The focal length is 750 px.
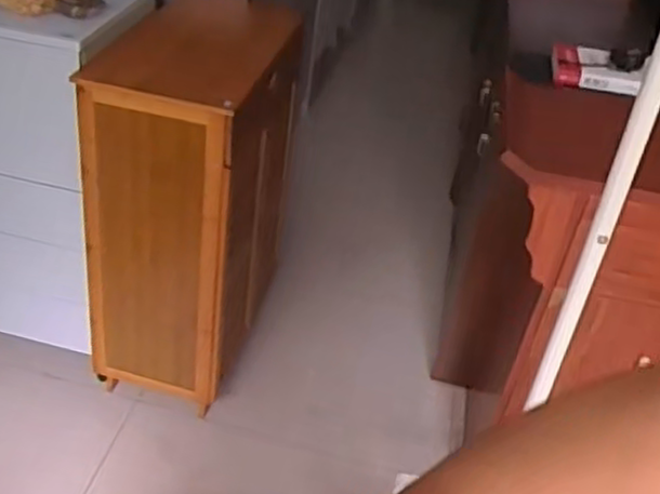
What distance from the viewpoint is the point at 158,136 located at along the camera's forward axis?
146.4cm

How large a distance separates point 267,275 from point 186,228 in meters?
0.553

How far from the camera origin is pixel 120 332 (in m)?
1.754

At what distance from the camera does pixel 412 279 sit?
2437 millimetres

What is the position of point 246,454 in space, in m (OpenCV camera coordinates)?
(-0.208, 0.511, 1.865)

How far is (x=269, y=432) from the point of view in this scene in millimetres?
1928

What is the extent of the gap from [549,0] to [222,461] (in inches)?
64.97

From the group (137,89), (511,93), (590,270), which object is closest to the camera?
(590,270)

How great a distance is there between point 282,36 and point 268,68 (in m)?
0.116

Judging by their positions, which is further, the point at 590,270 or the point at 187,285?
the point at 187,285

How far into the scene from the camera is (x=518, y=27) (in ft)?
7.704

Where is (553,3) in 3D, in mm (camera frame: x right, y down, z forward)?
(680, -745, 2328)

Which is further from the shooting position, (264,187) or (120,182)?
(264,187)

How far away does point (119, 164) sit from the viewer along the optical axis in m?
1.478

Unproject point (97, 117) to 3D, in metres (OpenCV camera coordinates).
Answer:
(-0.443, -0.248, 1.397)

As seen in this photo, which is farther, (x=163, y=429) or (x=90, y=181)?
(x=163, y=429)

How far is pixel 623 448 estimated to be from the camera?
0.259m

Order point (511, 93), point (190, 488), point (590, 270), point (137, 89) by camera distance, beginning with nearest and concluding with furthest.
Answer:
1. point (590, 270)
2. point (137, 89)
3. point (511, 93)
4. point (190, 488)

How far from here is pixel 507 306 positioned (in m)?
1.782

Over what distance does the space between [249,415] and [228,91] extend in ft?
2.768

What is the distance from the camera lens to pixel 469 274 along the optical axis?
5.913 ft

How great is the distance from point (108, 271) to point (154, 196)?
0.716 ft

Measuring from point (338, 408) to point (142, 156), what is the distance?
92.7 cm
